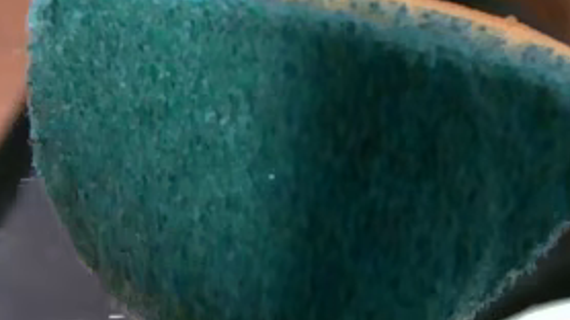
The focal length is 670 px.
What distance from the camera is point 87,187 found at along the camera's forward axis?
0.212 ft

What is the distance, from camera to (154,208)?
64 millimetres

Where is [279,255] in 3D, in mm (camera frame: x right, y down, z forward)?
(-1, 9, 63)

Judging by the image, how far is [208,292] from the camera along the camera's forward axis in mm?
64

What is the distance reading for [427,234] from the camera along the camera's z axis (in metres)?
0.063

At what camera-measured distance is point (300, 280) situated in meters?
0.063

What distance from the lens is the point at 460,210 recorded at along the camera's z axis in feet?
0.205

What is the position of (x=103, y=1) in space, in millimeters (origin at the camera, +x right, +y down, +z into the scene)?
(-17, -15, 64)

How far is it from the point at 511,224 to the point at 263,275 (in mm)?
24

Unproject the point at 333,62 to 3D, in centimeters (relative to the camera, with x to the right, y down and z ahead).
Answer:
(0.4, -0.9, 6.1)

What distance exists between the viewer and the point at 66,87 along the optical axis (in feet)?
0.211

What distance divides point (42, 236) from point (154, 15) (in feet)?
0.851

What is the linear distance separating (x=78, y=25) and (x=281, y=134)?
0.072 ft

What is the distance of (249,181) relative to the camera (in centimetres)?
6.3

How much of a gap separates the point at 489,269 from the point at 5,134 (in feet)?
0.766

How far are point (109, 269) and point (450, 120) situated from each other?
0.118 feet

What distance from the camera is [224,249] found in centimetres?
6.4
